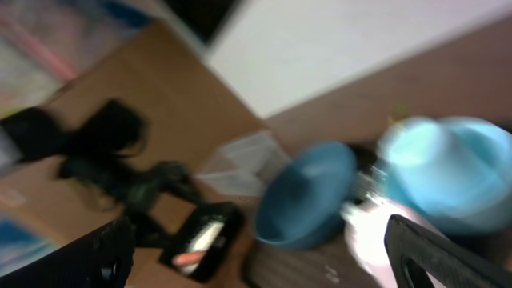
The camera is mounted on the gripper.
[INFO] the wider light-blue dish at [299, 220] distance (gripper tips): 0.361 m
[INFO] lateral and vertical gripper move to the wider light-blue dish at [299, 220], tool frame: right: 0.075 m, then down: 0.227 m
